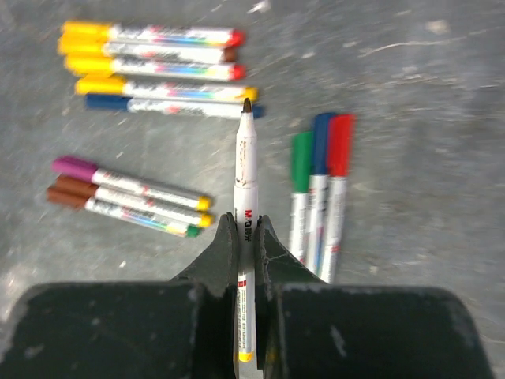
I'd like the distance from the camera to the blue-capped pen @ x=95, y=100. Use cm. Use a full sentence.
The blue-capped pen @ x=95, y=100 lies at roughly 23.6 cm from the camera.
How wide is the red cap @ x=341, y=124 from the gripper's point of view in cm? Use a full sentence.
To fit around the red cap @ x=341, y=124, the fingers should spread 1.4 cm.
Need the red cap @ x=341, y=124's length. Use cm. Use a full sentence.
The length of the red cap @ x=341, y=124 is about 4.0 cm.
